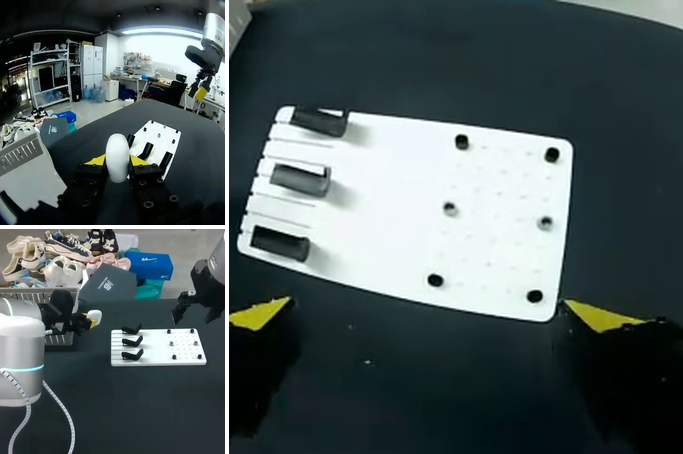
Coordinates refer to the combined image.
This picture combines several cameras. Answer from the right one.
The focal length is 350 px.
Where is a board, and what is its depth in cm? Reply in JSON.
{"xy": [438, 174], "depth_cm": 30.3}
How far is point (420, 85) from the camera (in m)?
0.344
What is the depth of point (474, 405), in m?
0.243
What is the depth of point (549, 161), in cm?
29.2
